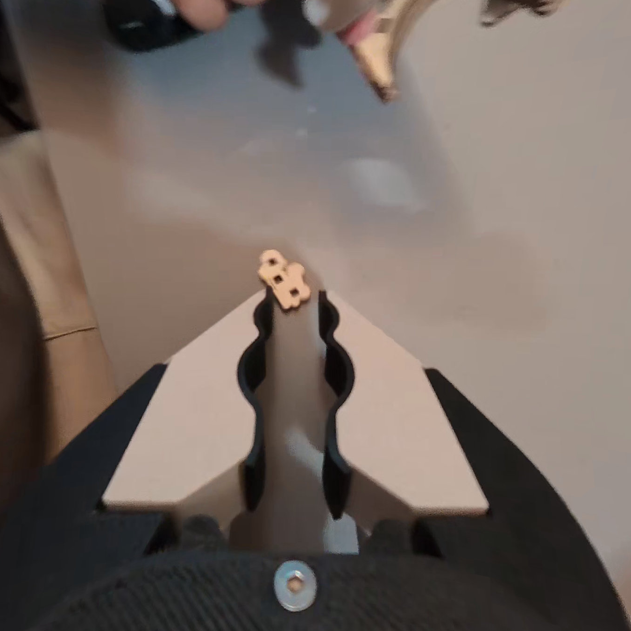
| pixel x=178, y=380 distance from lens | 9 centimetres. |
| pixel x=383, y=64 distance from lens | 12 centimetres. |
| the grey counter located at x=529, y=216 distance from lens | 17 centimetres. |
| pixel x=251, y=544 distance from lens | 14 centimetres. |
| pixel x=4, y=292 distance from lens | 19 centimetres. |
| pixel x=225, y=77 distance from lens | 18 centimetres. |
